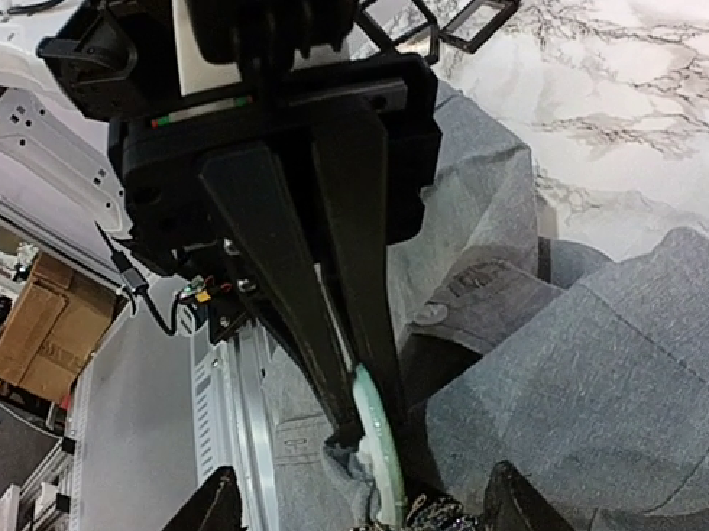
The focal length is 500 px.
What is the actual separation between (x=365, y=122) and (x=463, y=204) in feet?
0.56

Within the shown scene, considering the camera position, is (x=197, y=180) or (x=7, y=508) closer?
(x=197, y=180)

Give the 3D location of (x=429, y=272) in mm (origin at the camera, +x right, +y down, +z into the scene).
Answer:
(46, 5, 301)

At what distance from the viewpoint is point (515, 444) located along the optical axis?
10.8cm

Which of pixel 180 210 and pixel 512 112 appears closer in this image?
pixel 180 210

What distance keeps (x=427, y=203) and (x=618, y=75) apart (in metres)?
0.17

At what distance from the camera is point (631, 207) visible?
259 mm

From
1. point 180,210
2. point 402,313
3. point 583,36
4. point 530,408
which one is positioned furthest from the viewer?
point 583,36

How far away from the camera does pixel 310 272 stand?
114mm

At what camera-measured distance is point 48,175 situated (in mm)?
403

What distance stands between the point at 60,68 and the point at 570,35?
37.8 centimetres

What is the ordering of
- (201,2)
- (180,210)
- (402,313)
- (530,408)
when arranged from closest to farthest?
(201,2)
(530,408)
(180,210)
(402,313)

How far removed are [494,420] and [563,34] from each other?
37.2 centimetres

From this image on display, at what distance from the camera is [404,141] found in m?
0.15

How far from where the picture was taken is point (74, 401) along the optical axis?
0.82 m

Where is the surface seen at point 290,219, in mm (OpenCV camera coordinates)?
(-15, -11, 116)

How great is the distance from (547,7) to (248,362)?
0.45 m

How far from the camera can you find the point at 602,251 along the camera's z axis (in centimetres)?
26.1

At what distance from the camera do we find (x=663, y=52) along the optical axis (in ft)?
0.93

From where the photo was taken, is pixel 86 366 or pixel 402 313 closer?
pixel 402 313

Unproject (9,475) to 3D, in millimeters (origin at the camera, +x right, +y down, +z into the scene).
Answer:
(-1086, 682, 1207)

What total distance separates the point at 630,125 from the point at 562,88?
0.246 feet

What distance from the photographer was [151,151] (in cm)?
11.9
